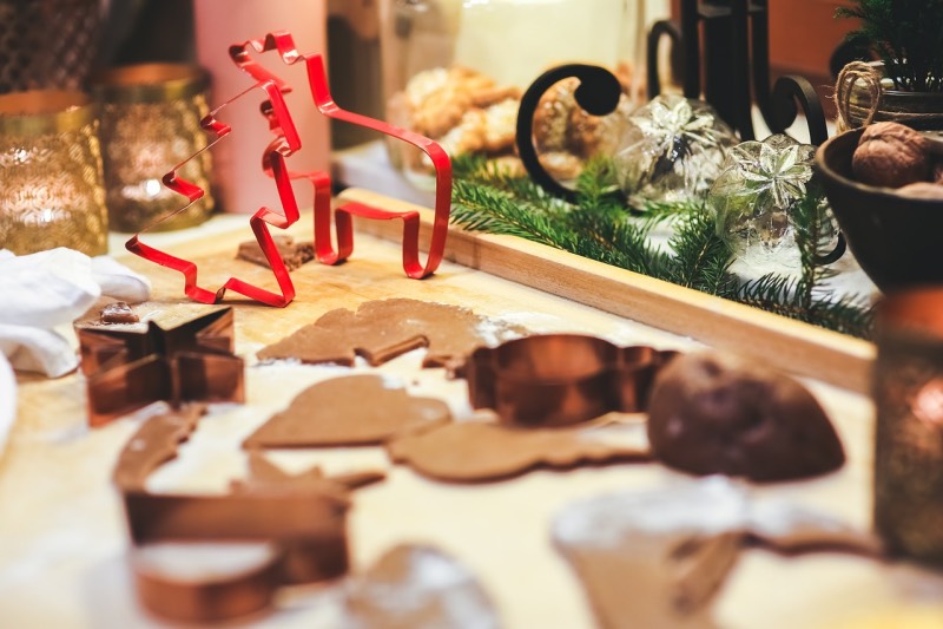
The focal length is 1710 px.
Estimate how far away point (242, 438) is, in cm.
70.4
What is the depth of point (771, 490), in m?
0.653
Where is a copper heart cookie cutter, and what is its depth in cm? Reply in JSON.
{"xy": [226, 530], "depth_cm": 62.1}
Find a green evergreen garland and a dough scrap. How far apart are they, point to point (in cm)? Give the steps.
Green evergreen garland: at (635, 247), depth ≈ 86.2 cm
Dough scrap: at (349, 414), depth ≈ 71.2 cm
Offset across the image ≈ 15.3 cm
Depth offset = 86.2 − 71.2 = 15.0 cm
Straight-line distance = √(offset across the image² + depth offset²) = √(15.3² + 15.0²) = 21.4 cm
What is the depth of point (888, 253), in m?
0.740
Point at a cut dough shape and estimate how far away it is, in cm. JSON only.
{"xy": [502, 450], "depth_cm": 68.1}
